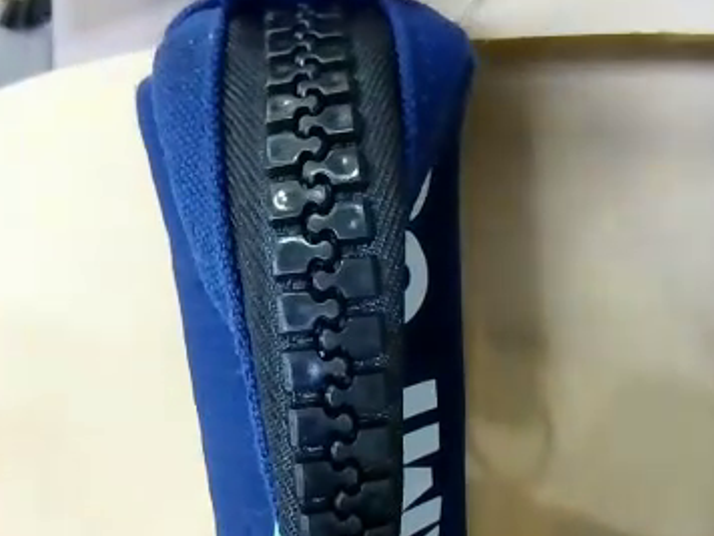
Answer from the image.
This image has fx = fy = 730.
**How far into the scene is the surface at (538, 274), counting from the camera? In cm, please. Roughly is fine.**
That's 25 cm.

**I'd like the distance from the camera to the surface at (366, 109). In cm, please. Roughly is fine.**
The depth is 10 cm.

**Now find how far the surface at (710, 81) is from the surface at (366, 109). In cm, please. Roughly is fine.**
I'd say 16 cm.

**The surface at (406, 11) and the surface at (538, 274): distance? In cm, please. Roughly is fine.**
16 cm

